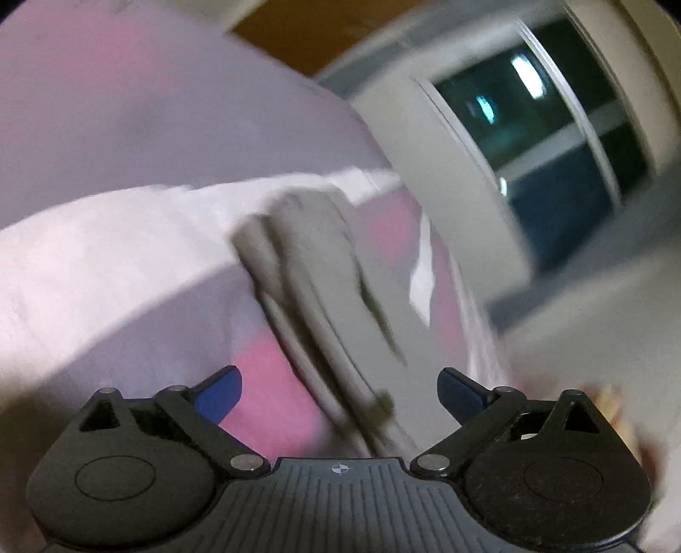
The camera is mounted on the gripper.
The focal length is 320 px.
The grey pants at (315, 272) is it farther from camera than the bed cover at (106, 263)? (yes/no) yes
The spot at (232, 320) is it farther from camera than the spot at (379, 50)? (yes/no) no
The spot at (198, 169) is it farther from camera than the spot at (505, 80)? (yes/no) no
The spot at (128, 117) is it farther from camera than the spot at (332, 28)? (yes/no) no
